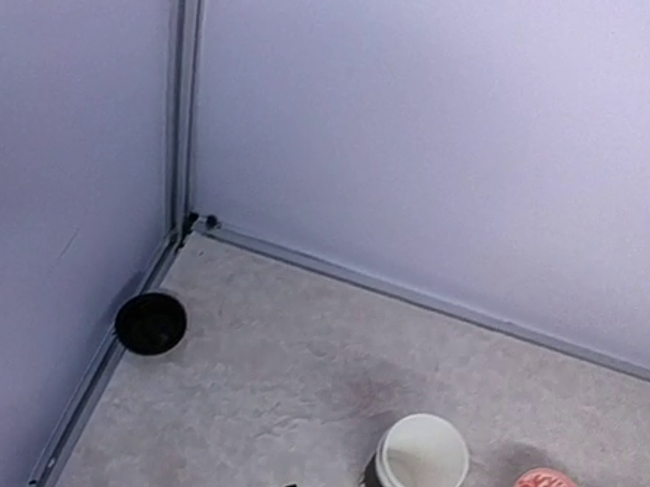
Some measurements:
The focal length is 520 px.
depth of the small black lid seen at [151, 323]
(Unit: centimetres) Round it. About 62 cm.
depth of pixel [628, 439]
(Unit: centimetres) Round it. About 66 cm.
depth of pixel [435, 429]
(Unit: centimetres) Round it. About 49 cm.
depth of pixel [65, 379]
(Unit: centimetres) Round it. About 53 cm.
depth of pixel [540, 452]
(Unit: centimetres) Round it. About 62 cm.
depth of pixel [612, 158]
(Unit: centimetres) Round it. About 55 cm.
